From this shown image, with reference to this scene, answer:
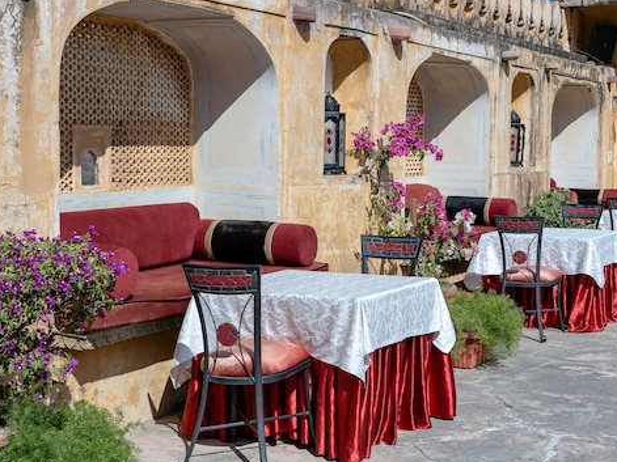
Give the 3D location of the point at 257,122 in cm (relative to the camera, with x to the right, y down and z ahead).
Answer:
(-43, -91, 887)

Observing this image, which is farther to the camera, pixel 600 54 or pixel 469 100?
pixel 600 54

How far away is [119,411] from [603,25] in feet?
44.7

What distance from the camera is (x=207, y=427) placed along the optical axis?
5.59 meters

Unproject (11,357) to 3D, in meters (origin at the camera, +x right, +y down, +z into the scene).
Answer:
(-1.39, 0.59, 4.99)

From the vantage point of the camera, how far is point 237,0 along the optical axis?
816cm

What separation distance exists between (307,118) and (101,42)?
1.87 m

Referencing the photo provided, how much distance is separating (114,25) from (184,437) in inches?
145

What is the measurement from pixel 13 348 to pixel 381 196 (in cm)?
580

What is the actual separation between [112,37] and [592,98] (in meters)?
10.6

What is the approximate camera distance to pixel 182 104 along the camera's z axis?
923cm

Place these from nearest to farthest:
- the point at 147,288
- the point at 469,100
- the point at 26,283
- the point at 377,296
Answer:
1. the point at 26,283
2. the point at 377,296
3. the point at 147,288
4. the point at 469,100

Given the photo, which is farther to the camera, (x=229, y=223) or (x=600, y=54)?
(x=600, y=54)

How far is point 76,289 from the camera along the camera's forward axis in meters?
5.19

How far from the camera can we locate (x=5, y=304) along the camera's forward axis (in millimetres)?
4813

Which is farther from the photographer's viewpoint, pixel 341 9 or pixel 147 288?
pixel 341 9

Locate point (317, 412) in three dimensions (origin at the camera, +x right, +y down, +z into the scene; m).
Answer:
(0.05, 1.00, 5.82)

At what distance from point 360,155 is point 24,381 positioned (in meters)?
5.47

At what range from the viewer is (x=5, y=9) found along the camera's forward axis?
19.9 ft

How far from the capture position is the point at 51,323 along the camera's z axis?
18.1 feet

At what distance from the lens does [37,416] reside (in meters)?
5.15

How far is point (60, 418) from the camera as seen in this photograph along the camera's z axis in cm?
534

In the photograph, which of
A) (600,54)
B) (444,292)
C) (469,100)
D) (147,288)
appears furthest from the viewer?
(600,54)
